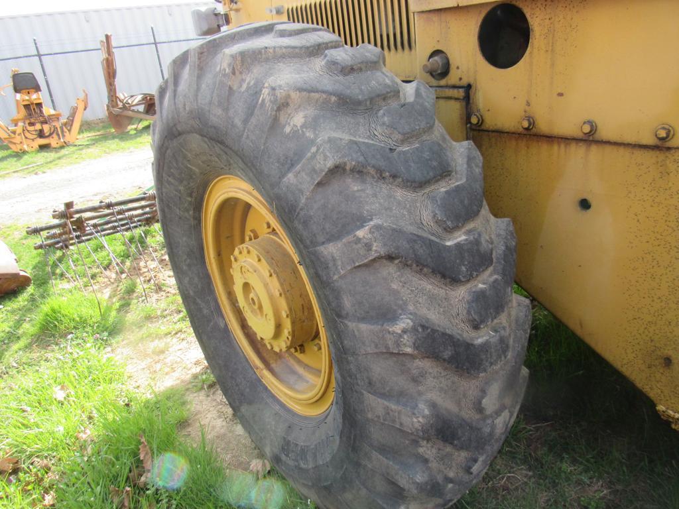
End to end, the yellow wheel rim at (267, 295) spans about 0.7 metres.
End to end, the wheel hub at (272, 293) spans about 0.3 metres.
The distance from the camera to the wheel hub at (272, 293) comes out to 2.1 metres.
